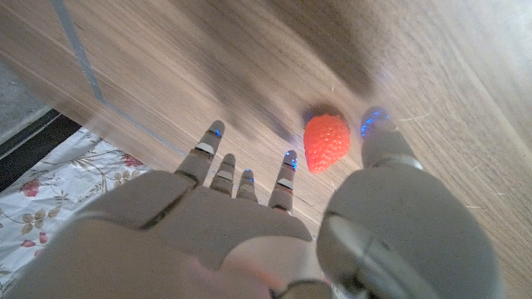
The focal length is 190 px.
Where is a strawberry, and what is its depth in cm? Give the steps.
Pixel: (324, 141)
Endpoints: (303, 144), (350, 144)
Span in pixels = 350 - 303 = 47 px
Actual span ~ 3.6 cm
Distance from the camera = focal length * actual span / span in pixels = 190 * 3.6 / 47 = 14.6 cm
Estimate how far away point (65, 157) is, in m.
0.49
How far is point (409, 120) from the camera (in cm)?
14.1
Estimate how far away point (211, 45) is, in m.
0.16
